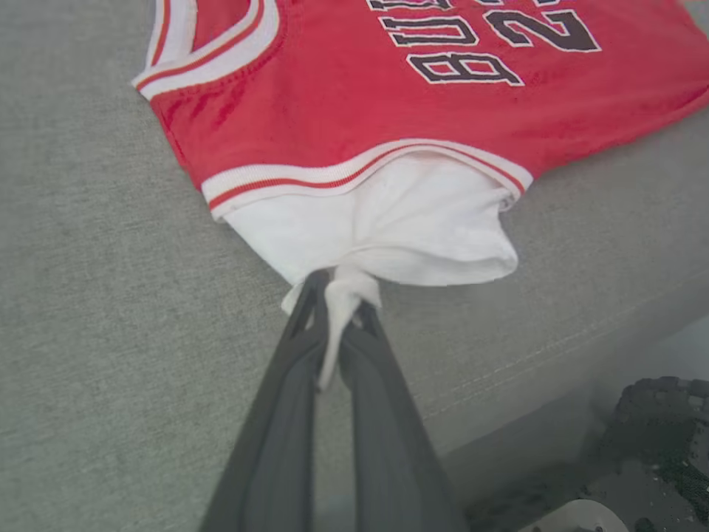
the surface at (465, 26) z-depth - 0.241 meters.
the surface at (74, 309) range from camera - 0.146 meters.
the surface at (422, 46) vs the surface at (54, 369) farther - The surface at (422, 46).
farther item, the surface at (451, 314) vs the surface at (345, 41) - The surface at (345, 41).
